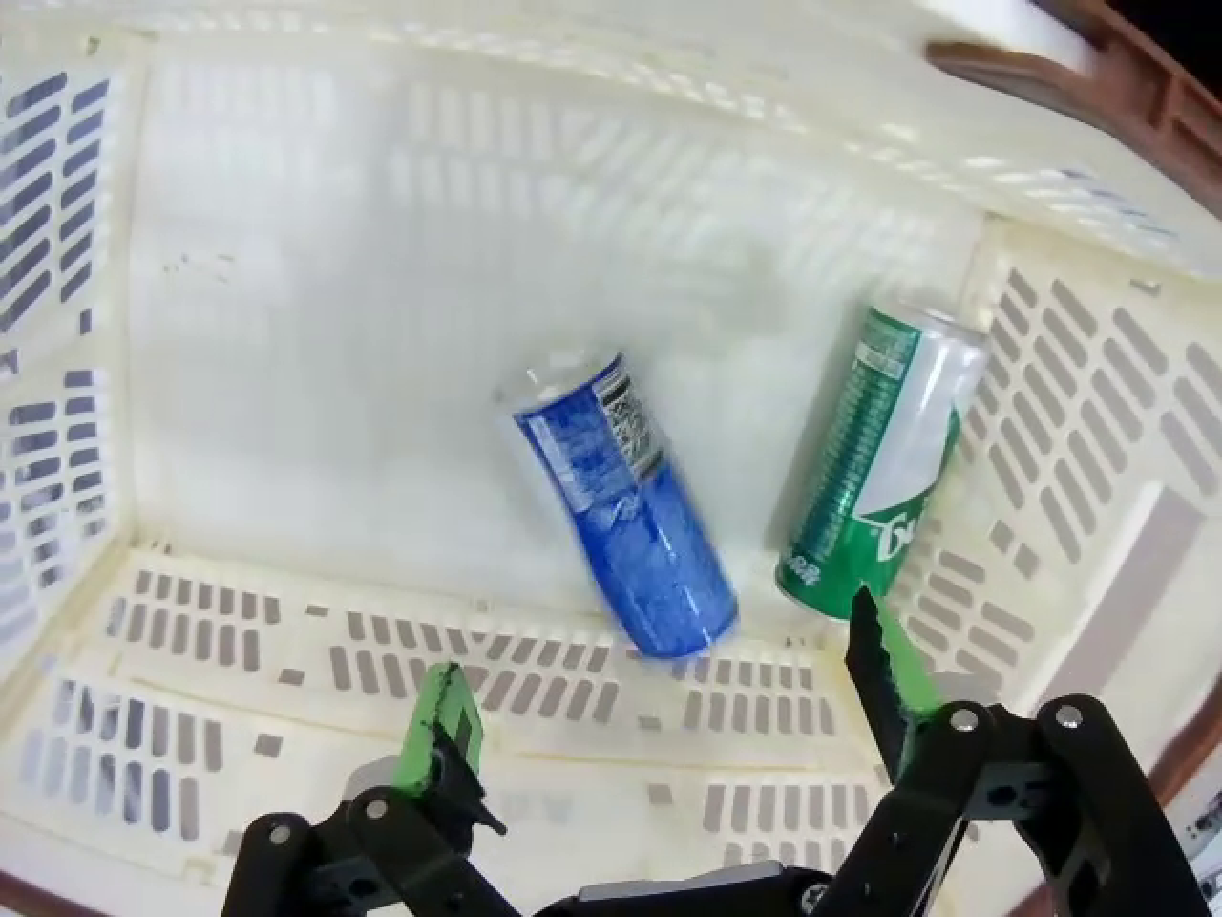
As the camera sees it, on which side, left or right, is the green can located at [883, 465] free to be touched without a sideways swipe also catching the blue can located at [621, 501]?
Answer: Right.
If this image were displayed mirrored, would the green can located at [883, 465] show up on the left or right half?
Answer: Left.
